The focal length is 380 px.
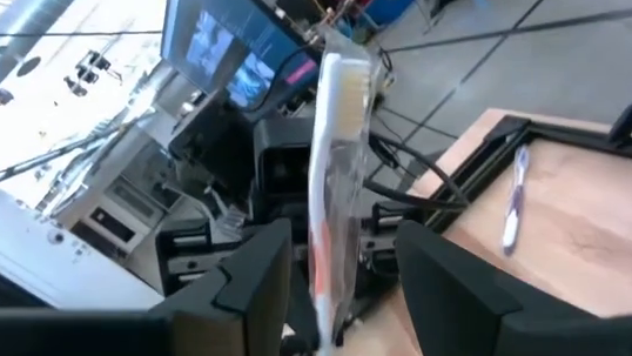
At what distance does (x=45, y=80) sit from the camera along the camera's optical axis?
3.889 m

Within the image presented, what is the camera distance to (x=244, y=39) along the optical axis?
3.087 feet

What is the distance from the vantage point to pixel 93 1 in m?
3.723

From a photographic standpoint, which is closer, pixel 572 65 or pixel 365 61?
pixel 365 61

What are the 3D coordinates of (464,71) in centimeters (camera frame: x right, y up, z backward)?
(119.8, 86.4, -308.0)

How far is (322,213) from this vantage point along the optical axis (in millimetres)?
159

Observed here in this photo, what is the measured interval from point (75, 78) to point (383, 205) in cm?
490.4

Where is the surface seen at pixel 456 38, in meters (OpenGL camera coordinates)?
(1.371, 1.369, -3.721)

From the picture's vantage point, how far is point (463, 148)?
744 mm

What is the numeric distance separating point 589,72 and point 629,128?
189.3 centimetres

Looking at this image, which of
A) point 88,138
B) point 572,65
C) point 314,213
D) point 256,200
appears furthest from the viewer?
point 88,138

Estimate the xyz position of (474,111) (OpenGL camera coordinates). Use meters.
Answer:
(1.055, 0.449, -2.561)

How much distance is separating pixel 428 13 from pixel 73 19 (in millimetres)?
4085

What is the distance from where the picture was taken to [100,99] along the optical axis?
433.4 cm

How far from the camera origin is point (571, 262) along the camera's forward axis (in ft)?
1.433

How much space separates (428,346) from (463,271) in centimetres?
2.3

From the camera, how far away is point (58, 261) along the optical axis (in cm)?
377.7

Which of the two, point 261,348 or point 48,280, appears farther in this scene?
point 48,280

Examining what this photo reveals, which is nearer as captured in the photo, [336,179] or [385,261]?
[336,179]

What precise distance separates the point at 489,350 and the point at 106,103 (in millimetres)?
5059

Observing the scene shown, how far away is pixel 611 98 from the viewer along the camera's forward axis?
174.0 cm

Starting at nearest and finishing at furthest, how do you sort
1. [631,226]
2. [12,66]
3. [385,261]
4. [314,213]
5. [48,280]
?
[314,213] < [385,261] < [631,226] < [12,66] < [48,280]

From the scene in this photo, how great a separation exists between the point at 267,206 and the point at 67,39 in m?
4.734
